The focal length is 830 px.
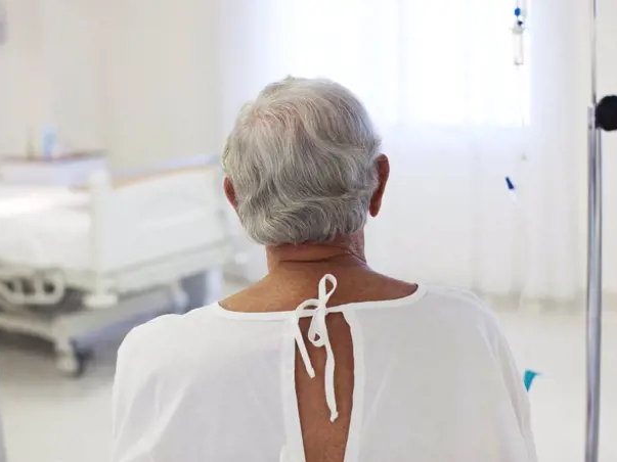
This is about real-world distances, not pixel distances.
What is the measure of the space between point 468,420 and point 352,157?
0.33 metres

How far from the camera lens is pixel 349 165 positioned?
0.97 m

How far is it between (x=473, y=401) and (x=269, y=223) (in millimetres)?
318

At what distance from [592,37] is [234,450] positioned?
116 centimetres

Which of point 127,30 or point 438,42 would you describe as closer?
point 438,42

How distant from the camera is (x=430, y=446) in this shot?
953mm

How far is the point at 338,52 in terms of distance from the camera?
3732 millimetres

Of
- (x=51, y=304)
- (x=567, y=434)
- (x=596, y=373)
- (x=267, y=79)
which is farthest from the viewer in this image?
(x=267, y=79)

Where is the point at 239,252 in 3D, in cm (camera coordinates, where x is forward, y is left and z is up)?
(371, 31, -10)

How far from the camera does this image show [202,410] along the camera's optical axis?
3.10ft

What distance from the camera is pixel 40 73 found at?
4201 mm

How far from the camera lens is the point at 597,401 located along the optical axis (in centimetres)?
172

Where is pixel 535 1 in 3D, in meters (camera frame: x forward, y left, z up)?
(3.39, -0.93, 0.94)

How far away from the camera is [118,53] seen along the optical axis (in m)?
4.45

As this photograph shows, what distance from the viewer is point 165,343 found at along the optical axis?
3.16 feet

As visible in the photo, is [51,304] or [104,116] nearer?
[51,304]

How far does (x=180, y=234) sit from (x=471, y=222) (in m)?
1.36

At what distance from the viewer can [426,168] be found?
3.75 m

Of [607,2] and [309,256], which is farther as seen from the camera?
[607,2]

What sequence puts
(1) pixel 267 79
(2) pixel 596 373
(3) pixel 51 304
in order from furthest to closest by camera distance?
(1) pixel 267 79 → (3) pixel 51 304 → (2) pixel 596 373

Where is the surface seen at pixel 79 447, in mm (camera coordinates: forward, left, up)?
(2448, 674, -636)

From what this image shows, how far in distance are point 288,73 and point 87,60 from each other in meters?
1.21

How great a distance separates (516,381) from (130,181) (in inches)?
82.7
